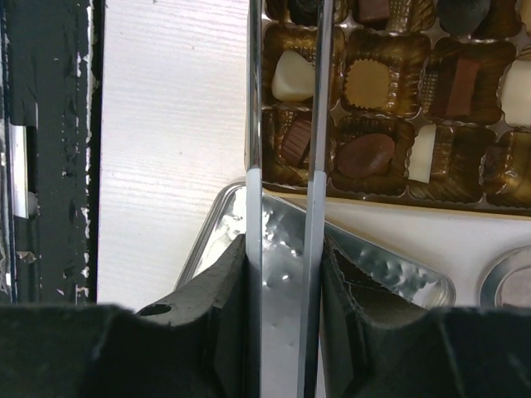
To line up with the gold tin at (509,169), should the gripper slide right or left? right
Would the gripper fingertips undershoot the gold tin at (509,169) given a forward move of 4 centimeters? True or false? true
